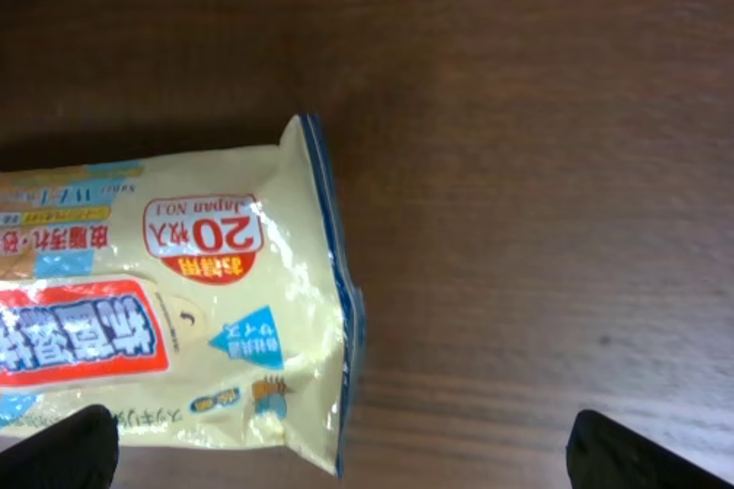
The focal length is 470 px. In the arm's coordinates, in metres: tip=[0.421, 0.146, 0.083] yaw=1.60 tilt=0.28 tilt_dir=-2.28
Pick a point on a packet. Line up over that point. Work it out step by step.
Packet: pixel (130, 285)
Where the gripper would land: (391, 297)
Gap right in the picture ≈ -0.081 m
Gap up in the picture ≈ 0.010 m
Picture right, in the arm's axes = (cos(yaw), sin(yaw)) = (cos(1.60), sin(1.60)) = (-0.029, 1.000)
Picture up, in the arm's axes = (-sin(yaw), cos(yaw)) = (-1.000, -0.029)
Move = gap right * picture right + gap up * picture up = -0.081 * (-0.029, 1.000) + 0.010 * (-1.000, -0.029) = (-0.008, -0.081) m
New position = tip + move = (0.421, 0.146) + (-0.008, -0.081) = (0.413, 0.065) m
Length of the move = sqrt((-0.008)^2 + (-0.081)^2) = 0.081 m
Lined up already (within 0.02 m)? 0.081 >= 0.02, so no
